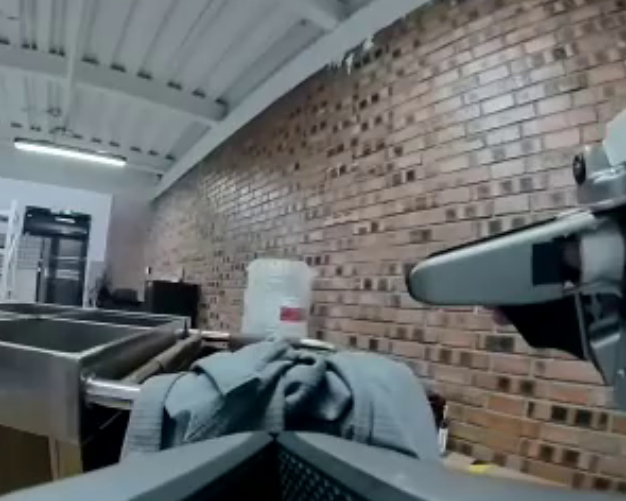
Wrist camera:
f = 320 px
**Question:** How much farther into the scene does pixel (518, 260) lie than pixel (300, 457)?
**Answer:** About 4.3cm.

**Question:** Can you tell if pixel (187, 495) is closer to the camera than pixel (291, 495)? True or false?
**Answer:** True.

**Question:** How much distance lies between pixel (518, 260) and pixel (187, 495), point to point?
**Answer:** About 14.4cm.

